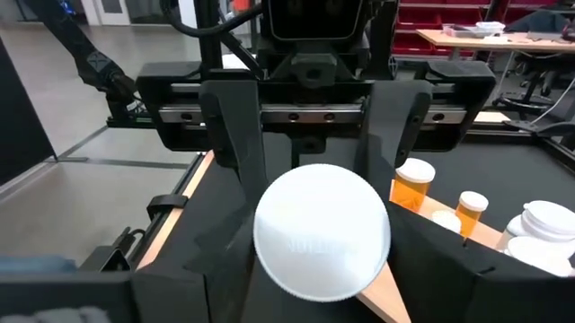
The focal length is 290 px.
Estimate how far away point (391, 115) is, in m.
0.137
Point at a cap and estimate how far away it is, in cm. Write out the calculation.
Location: (322, 228)
Opposite edges: (253, 232), (390, 232)
Apparent size = 390 - 253 = 137 px
Actual size: about 4.4 cm
Depth = focal length * actual size / apparent size = 290 * 4.4 / 137 = 9.3 cm
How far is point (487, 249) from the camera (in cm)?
6.7
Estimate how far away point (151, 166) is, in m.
2.224
